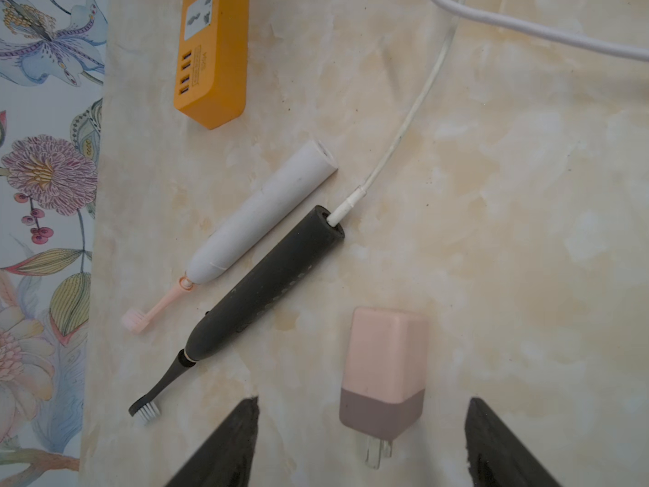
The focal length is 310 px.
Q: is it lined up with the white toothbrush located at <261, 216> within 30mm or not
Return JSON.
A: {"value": false}
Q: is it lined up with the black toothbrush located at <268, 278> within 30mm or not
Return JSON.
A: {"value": false}
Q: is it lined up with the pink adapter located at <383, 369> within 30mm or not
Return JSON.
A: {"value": true}
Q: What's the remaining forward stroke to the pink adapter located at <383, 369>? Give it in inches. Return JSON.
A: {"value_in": 1}
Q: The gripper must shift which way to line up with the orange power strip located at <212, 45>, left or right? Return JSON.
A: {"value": "left"}
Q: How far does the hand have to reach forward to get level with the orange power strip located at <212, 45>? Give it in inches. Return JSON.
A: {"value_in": 8}
